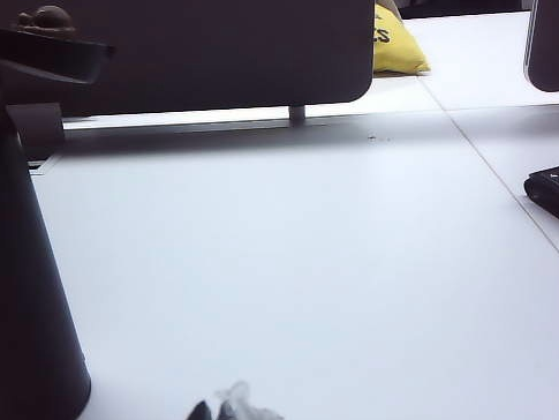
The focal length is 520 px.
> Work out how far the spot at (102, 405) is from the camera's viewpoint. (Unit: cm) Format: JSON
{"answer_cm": 30.7}
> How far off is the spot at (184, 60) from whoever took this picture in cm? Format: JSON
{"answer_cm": 68.6}
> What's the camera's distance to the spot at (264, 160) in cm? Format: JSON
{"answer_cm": 61.6}
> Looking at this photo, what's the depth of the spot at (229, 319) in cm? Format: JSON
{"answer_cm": 36.9}
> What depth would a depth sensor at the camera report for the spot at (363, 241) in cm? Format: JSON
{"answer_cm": 44.8}
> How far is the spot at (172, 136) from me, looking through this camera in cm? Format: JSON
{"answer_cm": 70.7}
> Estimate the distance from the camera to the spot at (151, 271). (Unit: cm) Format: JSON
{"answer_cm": 42.6}
